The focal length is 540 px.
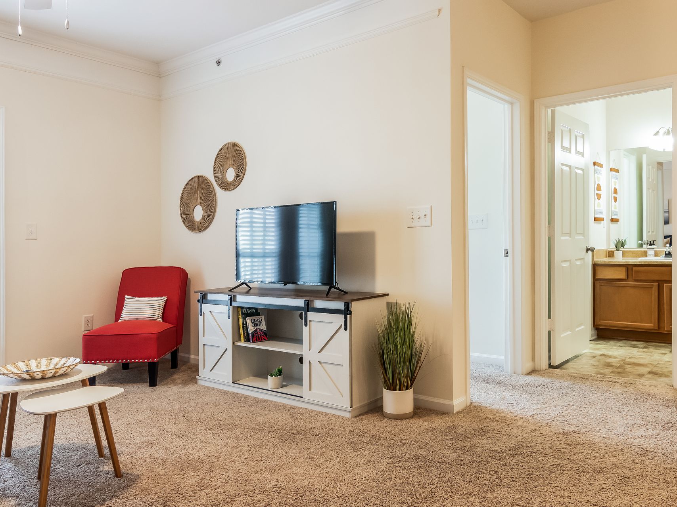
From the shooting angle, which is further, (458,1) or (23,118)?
(23,118)

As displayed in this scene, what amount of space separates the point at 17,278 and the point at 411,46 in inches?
124

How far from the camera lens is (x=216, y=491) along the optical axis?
6.77ft

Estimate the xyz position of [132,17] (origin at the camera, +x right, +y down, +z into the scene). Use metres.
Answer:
(-1.41, -1.62, 3.67)

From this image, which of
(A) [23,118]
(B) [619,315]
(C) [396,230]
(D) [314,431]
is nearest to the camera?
(D) [314,431]

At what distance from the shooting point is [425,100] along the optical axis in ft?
10.2

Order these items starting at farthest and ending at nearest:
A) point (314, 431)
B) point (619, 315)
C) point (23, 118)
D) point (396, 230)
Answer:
point (619, 315) → point (23, 118) → point (396, 230) → point (314, 431)

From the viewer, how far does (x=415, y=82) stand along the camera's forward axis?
10.4ft

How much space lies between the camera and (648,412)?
2947 mm

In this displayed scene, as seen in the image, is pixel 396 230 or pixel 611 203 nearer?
pixel 396 230

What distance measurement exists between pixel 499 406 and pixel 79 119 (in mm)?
3715

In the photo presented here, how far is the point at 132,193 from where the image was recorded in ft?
15.0

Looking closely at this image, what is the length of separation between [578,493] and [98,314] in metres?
3.70

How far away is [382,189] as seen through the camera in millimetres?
3318

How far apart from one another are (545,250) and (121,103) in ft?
11.8

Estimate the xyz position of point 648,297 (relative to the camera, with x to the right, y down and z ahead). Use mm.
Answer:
(2947, 421, 5069)

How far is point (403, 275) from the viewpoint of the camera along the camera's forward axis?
10.6 feet

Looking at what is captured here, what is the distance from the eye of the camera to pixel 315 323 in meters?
3.08

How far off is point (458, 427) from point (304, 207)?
5.14 feet

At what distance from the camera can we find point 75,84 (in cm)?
419

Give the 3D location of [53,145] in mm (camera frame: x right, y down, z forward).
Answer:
(-2154, -820, 4058)

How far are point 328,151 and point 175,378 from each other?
6.53 ft

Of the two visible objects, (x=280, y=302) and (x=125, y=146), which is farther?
(x=125, y=146)
